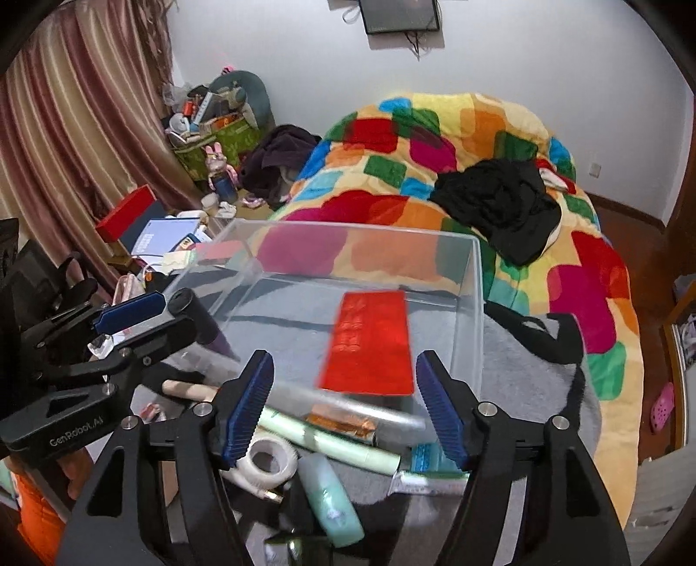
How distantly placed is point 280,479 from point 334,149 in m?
0.750

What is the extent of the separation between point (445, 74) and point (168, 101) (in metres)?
1.889

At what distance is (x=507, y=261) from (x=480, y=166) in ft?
0.911

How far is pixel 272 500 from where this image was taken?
0.466 ft

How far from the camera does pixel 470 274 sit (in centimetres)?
19.5

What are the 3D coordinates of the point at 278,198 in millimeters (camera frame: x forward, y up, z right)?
(933, 331, -234)

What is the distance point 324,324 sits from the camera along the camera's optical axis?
0.834 ft

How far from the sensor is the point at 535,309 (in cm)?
35.9

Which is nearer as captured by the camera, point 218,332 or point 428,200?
point 218,332

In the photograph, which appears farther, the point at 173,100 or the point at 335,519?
the point at 173,100

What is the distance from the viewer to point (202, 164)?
1.510m

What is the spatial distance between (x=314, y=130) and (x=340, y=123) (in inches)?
41.28

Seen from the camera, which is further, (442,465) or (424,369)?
(442,465)

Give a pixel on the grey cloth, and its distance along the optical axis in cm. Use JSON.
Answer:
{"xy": [531, 383], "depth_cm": 16.9}

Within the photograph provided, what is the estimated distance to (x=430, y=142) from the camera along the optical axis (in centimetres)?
62.8

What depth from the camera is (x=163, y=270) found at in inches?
26.92

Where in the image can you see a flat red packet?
[369,344]

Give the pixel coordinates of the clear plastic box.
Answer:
(470, 279)

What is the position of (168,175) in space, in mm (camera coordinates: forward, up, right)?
(1439, 772, -1182)

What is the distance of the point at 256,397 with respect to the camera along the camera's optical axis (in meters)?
0.091
